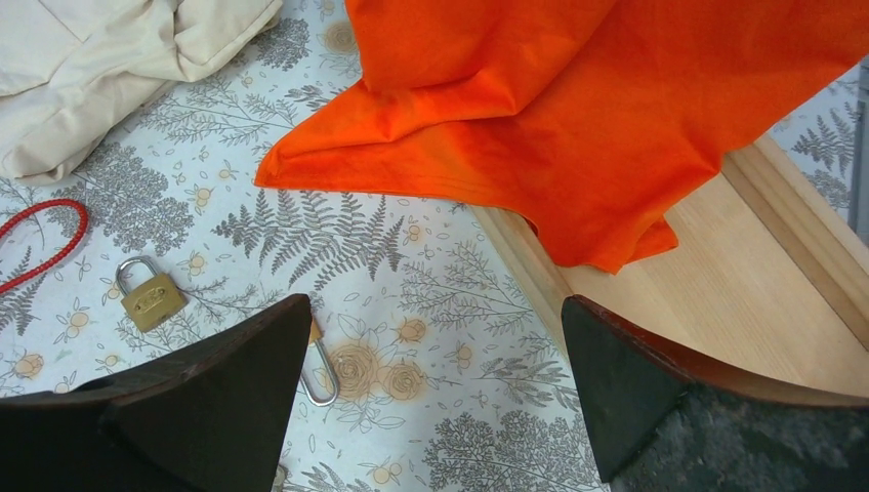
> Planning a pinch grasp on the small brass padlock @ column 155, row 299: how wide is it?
1.5 inches
